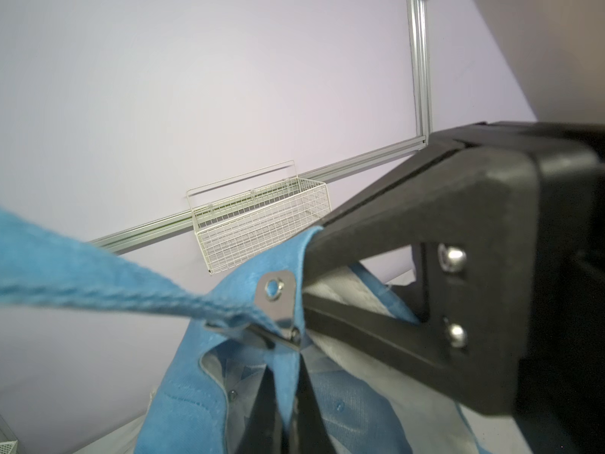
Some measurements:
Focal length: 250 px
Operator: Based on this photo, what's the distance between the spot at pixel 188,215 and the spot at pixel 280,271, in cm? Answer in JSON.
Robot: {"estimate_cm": 51.9}
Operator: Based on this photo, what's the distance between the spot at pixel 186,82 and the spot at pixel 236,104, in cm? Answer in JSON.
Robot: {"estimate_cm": 10.4}
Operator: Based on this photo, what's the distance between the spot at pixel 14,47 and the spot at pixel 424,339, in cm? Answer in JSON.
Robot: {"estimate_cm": 66.9}
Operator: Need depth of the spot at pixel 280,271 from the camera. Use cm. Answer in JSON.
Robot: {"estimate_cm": 8.4}
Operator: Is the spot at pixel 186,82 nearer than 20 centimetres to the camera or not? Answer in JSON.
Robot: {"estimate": false}
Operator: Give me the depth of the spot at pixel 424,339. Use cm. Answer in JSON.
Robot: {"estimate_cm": 7.9}
